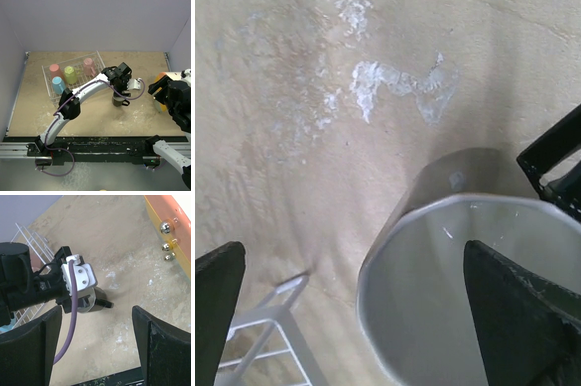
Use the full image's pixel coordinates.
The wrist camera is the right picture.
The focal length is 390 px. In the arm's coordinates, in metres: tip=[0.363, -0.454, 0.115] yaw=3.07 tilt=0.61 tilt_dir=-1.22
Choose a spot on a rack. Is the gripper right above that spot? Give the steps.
Rack: at (265, 360)
Where the gripper would land: (401, 185)
Error right in the picture ≈ -0.105 m
Error up in the picture ≈ -0.152 m
Picture right, in the arm's axes = (cos(yaw), sin(yaw)) = (cos(3.07), sin(3.07)) = (-0.997, 0.072)
Picture up, in the arm's axes = (-sin(yaw), cos(yaw)) = (-0.072, -0.997)
Move = error right * picture right + error up * picture up = -0.105 * (-0.997, 0.072) + (-0.152) * (-0.072, -0.997) = (0.116, 0.144) m
Goal = tip + move = (0.363, -0.454) + (0.116, 0.144) = (0.479, -0.310) m
Length of the move = sqrt(0.116^2 + 0.144^2) = 0.185 m
Lined up (within 0.02 m)? 0.185 >= 0.02, so no
